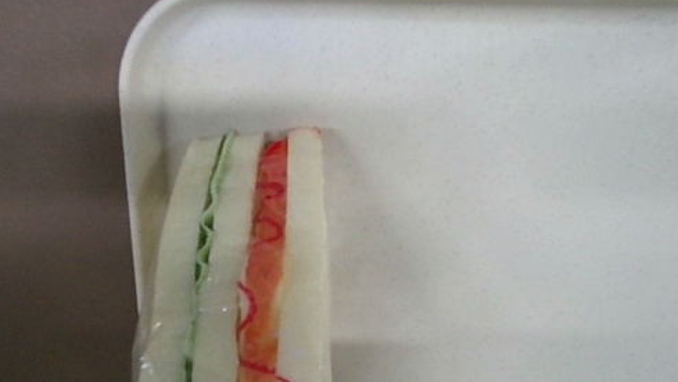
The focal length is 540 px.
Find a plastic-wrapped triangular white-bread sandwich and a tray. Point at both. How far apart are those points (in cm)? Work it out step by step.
Plastic-wrapped triangular white-bread sandwich: pixel (232, 368), depth ≈ 12.6 cm
Tray: pixel (527, 138), depth ≈ 18.0 cm
Offset across the image ≈ 11.4 cm
Depth offset = 18.0 - 12.6 = 5.4 cm
Total distance = sqrt(offset across the image^2 + depth offset^2) = sqrt(11.4^2 + 5.4^2) = 12.6 cm
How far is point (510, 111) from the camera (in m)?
0.178
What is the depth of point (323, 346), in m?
0.131
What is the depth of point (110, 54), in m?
0.184
